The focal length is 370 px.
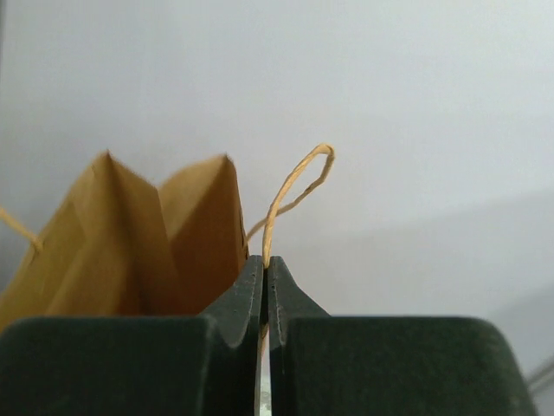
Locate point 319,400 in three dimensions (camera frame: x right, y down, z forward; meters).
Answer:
(0.003, 0.016, 0.030)

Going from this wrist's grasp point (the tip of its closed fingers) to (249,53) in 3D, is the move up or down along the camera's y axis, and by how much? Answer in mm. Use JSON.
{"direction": "up", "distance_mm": 211}

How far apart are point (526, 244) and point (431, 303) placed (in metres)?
0.202

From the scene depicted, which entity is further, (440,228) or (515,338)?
(515,338)

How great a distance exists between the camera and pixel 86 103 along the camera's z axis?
18.20 inches

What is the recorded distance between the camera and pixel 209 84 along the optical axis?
0.472 m

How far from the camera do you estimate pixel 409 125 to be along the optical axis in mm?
529

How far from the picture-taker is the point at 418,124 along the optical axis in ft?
1.736

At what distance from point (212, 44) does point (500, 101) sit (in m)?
0.404

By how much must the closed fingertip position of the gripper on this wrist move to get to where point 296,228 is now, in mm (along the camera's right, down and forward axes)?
(35, 12, 449)

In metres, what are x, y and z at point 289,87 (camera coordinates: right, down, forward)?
(0.016, -0.156, 0.485)

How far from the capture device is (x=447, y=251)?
66.2 centimetres

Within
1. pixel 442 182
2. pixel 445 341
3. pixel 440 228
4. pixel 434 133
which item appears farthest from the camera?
pixel 440 228

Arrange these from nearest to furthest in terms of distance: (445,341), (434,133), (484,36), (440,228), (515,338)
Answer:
(445,341)
(484,36)
(434,133)
(440,228)
(515,338)

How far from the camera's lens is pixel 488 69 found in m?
0.501

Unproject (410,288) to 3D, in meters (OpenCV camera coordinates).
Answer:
(0.252, 0.151, 0.700)

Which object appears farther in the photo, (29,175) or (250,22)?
(29,175)

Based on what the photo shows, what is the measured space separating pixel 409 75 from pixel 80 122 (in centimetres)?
43.3

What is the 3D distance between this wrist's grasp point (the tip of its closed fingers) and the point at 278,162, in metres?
0.396

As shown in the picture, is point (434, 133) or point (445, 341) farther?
point (434, 133)

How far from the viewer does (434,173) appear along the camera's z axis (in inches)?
22.62

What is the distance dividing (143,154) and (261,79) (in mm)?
189

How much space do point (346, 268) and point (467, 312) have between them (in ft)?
1.010

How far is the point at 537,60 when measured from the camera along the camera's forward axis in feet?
1.646

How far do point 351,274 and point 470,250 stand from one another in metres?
0.219

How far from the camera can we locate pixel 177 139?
501 millimetres

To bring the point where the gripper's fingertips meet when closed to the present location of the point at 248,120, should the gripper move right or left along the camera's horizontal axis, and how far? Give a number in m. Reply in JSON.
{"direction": "left", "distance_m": 0.035}
